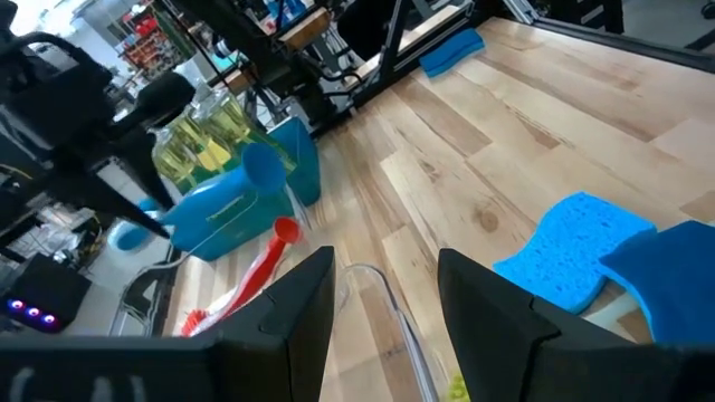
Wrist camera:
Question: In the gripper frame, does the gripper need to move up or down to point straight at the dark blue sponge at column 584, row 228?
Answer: down

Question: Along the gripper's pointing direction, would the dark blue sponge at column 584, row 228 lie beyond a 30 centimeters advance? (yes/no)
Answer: no

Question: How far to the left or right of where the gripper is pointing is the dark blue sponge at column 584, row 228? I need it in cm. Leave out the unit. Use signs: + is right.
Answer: 17.2

